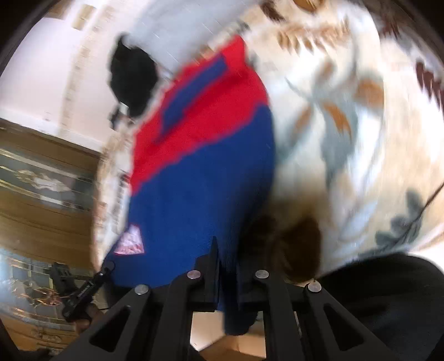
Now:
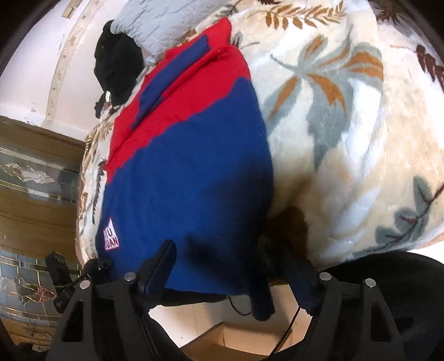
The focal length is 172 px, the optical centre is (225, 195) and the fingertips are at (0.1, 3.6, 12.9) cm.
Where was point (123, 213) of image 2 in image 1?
[147, 224]
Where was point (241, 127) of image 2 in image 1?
[264, 152]
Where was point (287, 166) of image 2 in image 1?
[304, 185]
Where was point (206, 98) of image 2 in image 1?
[229, 121]
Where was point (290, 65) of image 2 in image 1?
[304, 92]
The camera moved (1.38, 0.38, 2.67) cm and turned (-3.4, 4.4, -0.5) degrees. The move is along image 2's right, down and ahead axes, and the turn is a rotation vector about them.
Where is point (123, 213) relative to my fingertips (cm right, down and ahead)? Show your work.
Match in image 1: (147, 224)
Lens distortion: too large to triangulate
Depth ~ 23.6 cm
Right of the camera ~ -16.2 cm
Down from the camera ~ 3.0 cm
From the fingertips = (right, down, depth) - fingertips = (-16.2, 3.0, 23.6) - (0.1, 3.6, 12.9) = (-16.3, -0.6, 10.7) cm
Is that point where the fingertips would close? no
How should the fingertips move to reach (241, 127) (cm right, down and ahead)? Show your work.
Match in image 1: (264, 152)
Lens distortion: too large to triangulate
Depth ~ 13.6 cm
Right of the camera ~ 1.4 cm
Down from the camera ~ -5.7 cm
From the fingertips = (right, down, depth) - fingertips = (1.4, -5.7, 13.6) - (0.1, 3.6, 12.9) = (1.3, -9.3, 0.7) cm
Is that point where the fingertips would close? no
